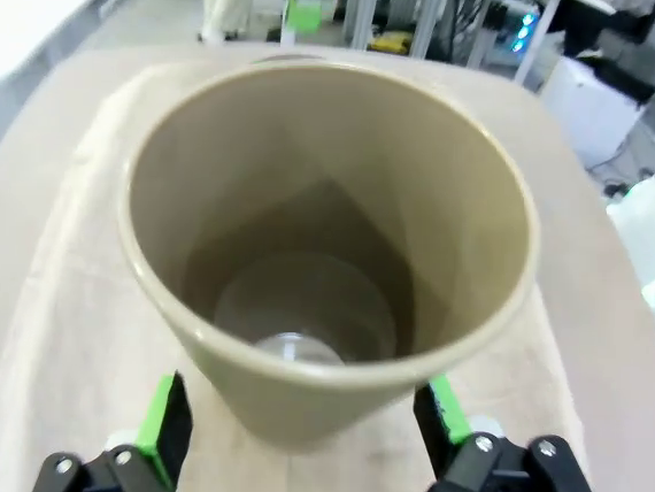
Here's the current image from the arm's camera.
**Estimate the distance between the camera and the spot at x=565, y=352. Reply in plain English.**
Approximately 10.0 inches.

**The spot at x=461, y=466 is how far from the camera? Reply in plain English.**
Somewhere near 3.3 inches.

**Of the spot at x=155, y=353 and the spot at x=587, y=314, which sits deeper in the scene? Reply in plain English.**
The spot at x=587, y=314 is deeper.

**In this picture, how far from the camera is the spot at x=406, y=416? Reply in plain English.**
The spot at x=406, y=416 sits about 8.4 inches away.

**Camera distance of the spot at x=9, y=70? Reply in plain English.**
Its depth is about 16.8 inches.

